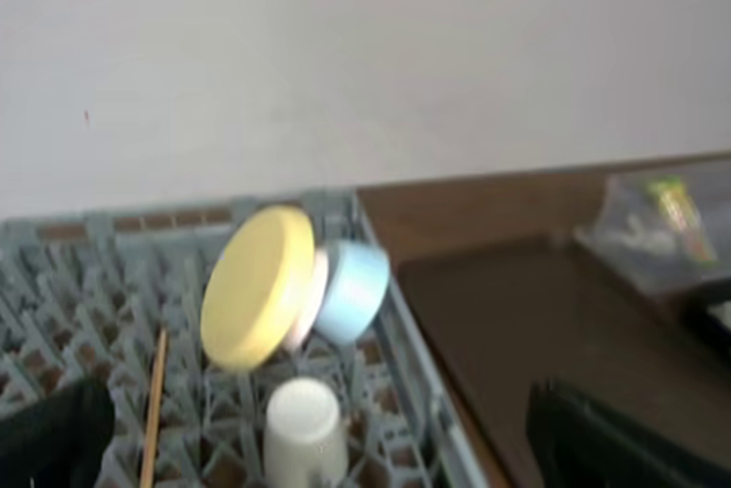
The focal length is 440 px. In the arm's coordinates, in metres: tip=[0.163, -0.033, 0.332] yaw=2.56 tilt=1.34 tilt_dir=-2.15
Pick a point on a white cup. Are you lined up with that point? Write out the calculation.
White cup: pixel (306, 434)
Spot straight below the gripper: below the image
Gap right in the image ≈ -0.004 m
Gap up in the image ≈ 0.113 m
Image right, in the arm's axes = (cos(yaw), sin(yaw)) = (cos(2.56), sin(2.56)) = (-0.836, 0.549)
Image up, in the arm's axes = (-sin(yaw), cos(yaw)) = (-0.549, -0.836)
Move = gap right · image right + gap up · image up = -0.004 · (-0.836, 0.549) + 0.113 · (-0.549, -0.836) = (-0.059, -0.097) m
Target = tip + move = (0.163, -0.033) + (-0.059, -0.097) = (0.104, -0.130) m
Length of the move = √((-0.059)² + (-0.097)²) = 0.114 m
Lined up (within 0.02 m)? 0.114 ≥ 0.02, so no
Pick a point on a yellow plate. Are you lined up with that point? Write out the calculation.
Yellow plate: pixel (261, 275)
Spot straight below the gripper: below the image
Gap right in the image ≈ -0.049 m
Gap up in the image ≈ 0.254 m
Image right, in the arm's axes = (cos(yaw), sin(yaw)) = (cos(2.56), sin(2.56)) = (-0.836, 0.549)
Image up, in the arm's axes = (-sin(yaw), cos(yaw)) = (-0.549, -0.836)
Move = gap right · image right + gap up · image up = -0.049 · (-0.836, 0.549) + 0.254 · (-0.549, -0.836) = (-0.098, -0.239) m
Target = tip + move = (0.163, -0.033) + (-0.098, -0.239) = (0.065, -0.272) m
Length of the move = √((-0.098)² + (-0.239)²) = 0.258 m
Lined up (within 0.02 m)? 0.258 ≥ 0.02, so no
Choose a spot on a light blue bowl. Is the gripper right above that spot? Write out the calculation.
Light blue bowl: pixel (358, 259)
Spot straight below the gripper: below the image
Gap right in the image ≈ 0.045 m
Gap up in the image ≈ 0.287 m
Image right, in the arm's axes = (cos(yaw), sin(yaw)) = (cos(2.56), sin(2.56)) = (-0.836, 0.549)
Image up, in the arm's axes = (-sin(yaw), cos(yaw)) = (-0.549, -0.836)
Move = gap right · image right + gap up · image up = 0.045 · (-0.836, 0.549) + 0.287 · (-0.549, -0.836) = (-0.195, -0.215) m
Target = tip + move = (0.163, -0.033) + (-0.195, -0.215) = (-0.032, -0.248) m
Length of the move = √((-0.195)² + (-0.215)²) = 0.290 m
Lined up (within 0.02 m)? 0.290 ≥ 0.02, so no
